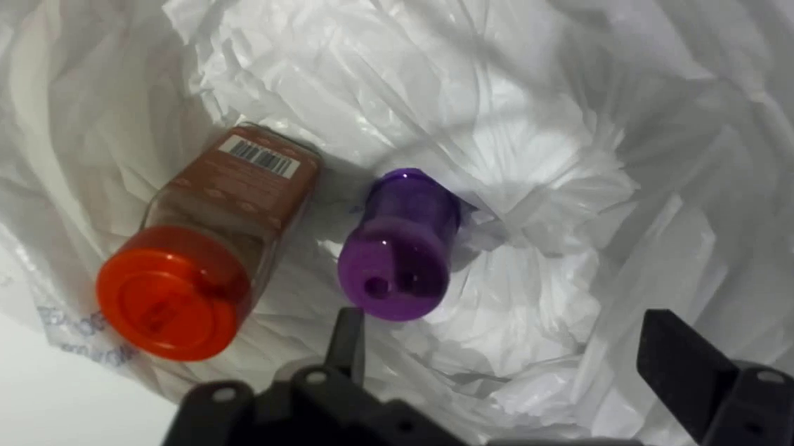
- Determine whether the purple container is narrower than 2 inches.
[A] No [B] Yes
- [B] Yes
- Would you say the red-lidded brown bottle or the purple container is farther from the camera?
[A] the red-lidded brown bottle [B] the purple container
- [B] the purple container
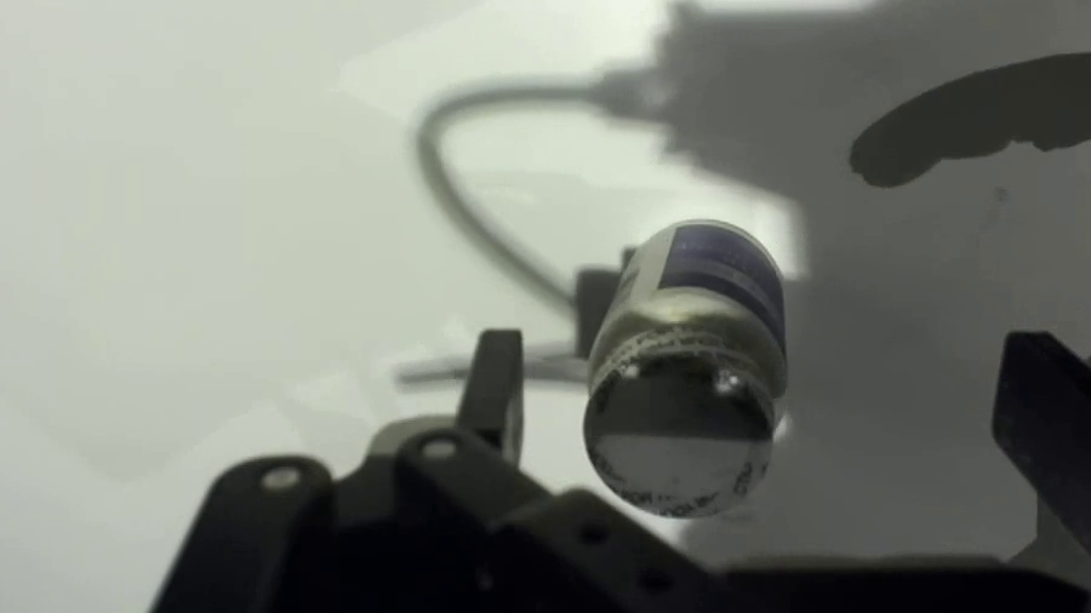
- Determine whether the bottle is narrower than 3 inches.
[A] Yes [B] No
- [A] Yes
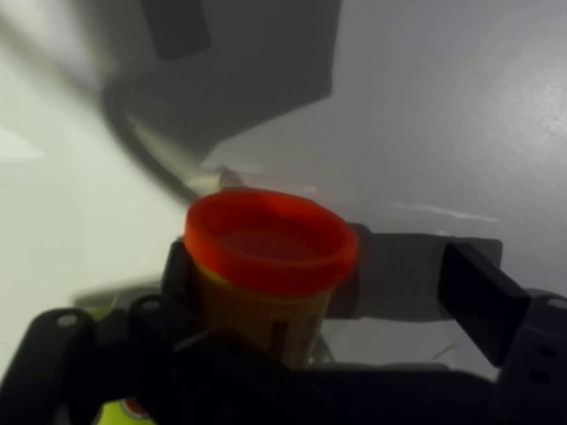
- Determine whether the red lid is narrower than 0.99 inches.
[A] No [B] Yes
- [A] No
